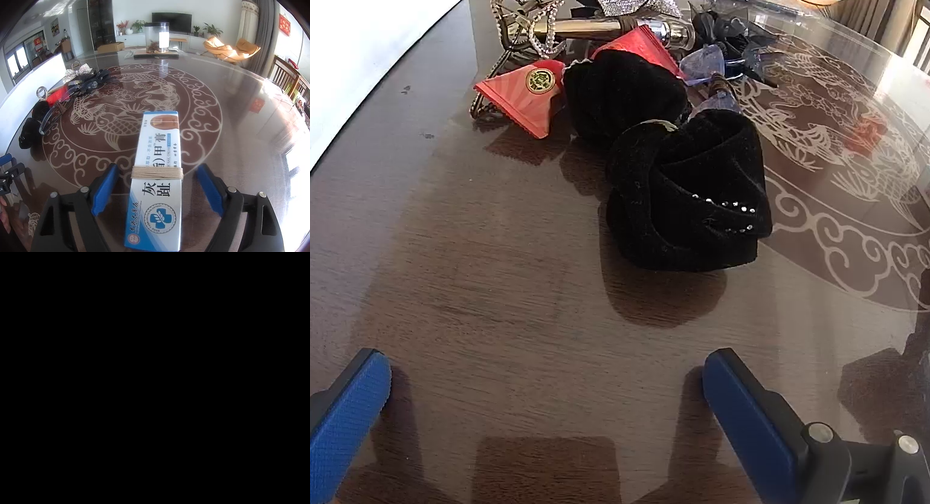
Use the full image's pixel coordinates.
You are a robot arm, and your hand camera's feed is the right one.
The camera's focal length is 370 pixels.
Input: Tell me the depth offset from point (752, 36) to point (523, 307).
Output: About -4.5 in.
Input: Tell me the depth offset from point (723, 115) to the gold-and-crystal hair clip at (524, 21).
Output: About 1.6 in.
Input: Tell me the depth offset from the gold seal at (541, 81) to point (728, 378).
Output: About -2.4 in.
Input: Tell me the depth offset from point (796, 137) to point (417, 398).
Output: About -4.5 in.
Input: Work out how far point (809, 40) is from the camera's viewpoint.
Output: About 13.9 in.
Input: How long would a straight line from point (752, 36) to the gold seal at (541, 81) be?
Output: About 7.2 in.
